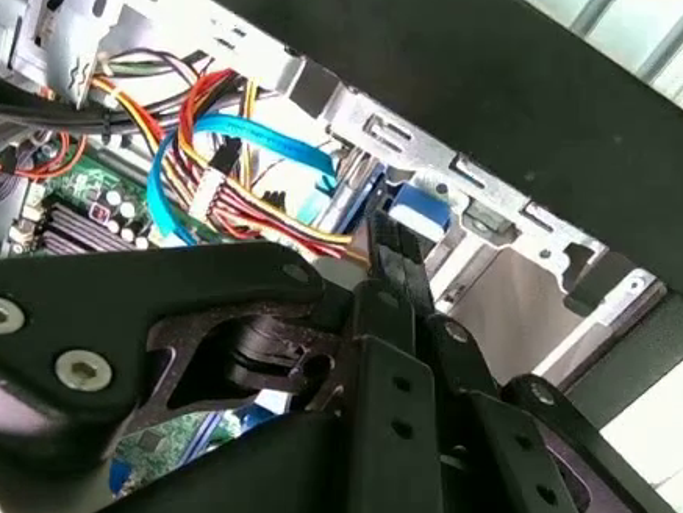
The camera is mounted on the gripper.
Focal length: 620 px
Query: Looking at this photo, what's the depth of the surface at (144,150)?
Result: 0.35 m.
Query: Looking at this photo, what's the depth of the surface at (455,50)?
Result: 0.14 m.
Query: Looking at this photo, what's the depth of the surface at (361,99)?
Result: 0.16 m.
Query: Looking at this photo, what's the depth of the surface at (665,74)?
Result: 0.30 m.
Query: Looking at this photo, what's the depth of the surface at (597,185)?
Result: 0.15 m.
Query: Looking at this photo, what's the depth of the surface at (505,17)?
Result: 0.14 m.
